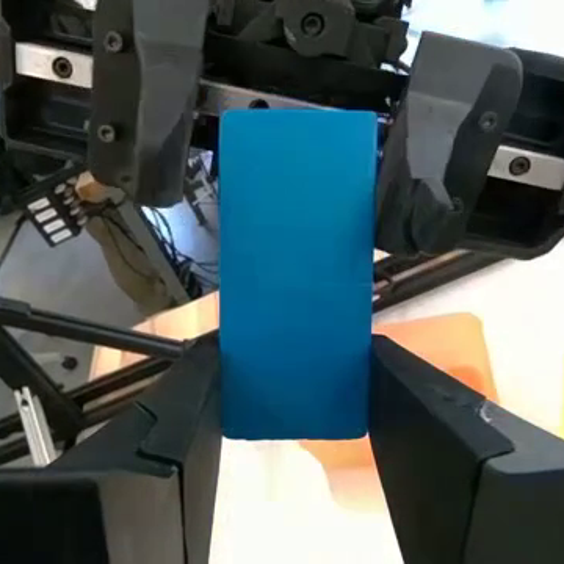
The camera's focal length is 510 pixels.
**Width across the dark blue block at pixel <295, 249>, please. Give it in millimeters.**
Approximately 29 mm.

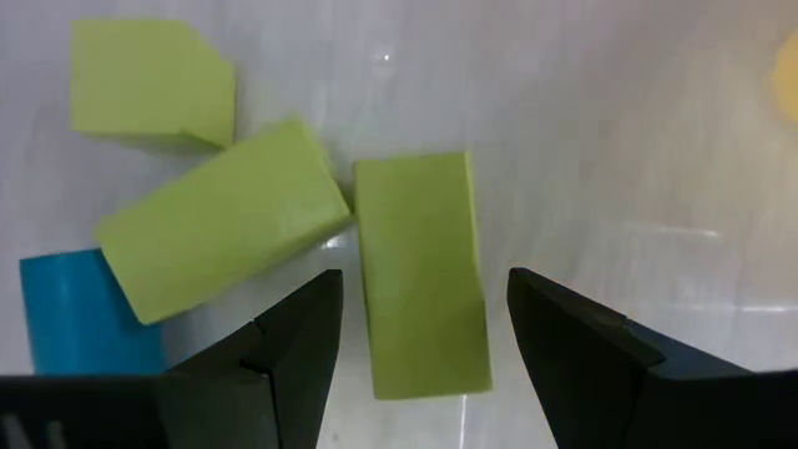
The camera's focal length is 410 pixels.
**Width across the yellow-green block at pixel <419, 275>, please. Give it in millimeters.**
Approximately 30 mm.

